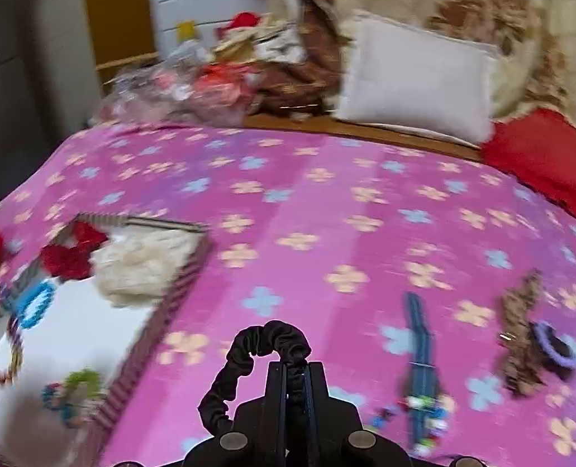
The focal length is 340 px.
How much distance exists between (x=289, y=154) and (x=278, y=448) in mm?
585

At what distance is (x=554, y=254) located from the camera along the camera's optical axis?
0.40 meters

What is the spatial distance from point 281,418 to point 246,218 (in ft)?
1.29

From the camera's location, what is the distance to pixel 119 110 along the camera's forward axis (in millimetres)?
781

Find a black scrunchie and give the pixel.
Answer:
[255, 347]

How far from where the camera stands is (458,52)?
785 millimetres

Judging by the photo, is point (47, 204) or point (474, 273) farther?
point (47, 204)

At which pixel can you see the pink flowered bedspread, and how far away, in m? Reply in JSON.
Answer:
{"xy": [395, 236], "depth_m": 0.429}

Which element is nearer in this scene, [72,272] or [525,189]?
[72,272]

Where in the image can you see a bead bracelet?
[438, 425]

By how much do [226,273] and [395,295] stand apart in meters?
0.19

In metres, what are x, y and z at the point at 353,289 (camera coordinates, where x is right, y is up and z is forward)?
(0.071, -0.059, 0.360)

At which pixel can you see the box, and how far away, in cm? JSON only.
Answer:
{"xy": [77, 337], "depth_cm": 31.2}

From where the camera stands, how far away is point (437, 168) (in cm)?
58.3

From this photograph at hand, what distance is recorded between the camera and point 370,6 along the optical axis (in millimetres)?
831

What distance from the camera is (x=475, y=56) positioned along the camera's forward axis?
78.3cm

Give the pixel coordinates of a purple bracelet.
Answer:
(546,344)

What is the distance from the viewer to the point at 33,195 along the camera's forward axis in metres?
0.57

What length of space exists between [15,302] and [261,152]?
48.0 centimetres

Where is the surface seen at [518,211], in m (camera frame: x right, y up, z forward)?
(0.383, 0.052, 0.483)

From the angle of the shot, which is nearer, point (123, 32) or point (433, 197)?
point (433, 197)

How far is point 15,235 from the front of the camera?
18.83 inches
